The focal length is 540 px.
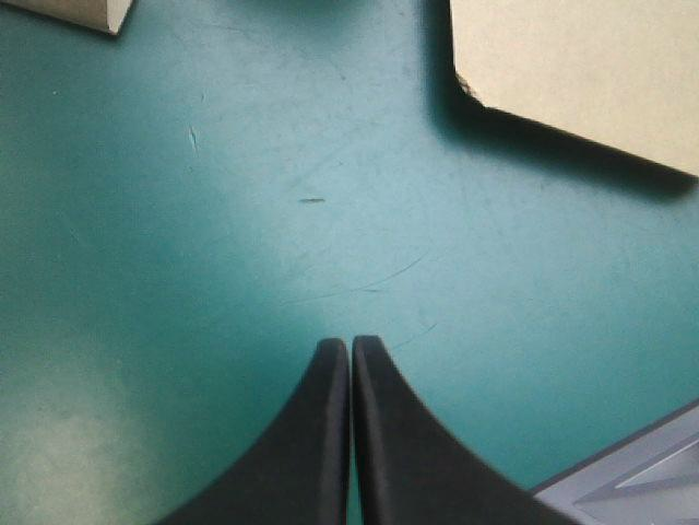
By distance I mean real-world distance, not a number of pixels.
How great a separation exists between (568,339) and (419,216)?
73 millimetres

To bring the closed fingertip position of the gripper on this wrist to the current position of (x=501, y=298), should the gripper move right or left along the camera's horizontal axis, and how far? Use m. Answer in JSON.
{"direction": "right", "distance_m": 0.058}

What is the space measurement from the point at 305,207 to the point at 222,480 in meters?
0.143

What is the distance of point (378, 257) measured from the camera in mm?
204

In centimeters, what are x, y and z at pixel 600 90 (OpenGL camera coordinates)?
(10.4, 5.9, -22.2)

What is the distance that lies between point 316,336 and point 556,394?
91mm

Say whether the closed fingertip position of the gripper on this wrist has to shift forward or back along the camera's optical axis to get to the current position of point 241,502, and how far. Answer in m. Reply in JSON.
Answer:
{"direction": "back", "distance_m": 0.058}

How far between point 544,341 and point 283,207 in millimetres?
111

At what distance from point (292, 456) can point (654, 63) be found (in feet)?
0.753

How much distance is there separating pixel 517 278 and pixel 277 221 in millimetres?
94

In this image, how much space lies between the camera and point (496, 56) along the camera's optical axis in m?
0.218

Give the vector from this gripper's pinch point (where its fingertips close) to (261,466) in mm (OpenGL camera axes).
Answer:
(-12, 1, 49)

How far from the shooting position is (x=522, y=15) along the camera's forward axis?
225 mm

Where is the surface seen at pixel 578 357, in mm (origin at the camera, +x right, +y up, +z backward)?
(88, -46, -205)

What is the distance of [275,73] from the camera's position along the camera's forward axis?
8.41 inches

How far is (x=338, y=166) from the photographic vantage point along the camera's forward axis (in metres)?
0.209

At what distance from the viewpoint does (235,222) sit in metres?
0.202

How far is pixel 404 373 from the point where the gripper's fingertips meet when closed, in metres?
0.083

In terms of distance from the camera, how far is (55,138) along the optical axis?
201 mm

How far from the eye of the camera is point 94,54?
0.683ft

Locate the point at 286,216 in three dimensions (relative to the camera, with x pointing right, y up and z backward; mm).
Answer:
(-22, 7, -204)

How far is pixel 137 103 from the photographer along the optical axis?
0.206 meters
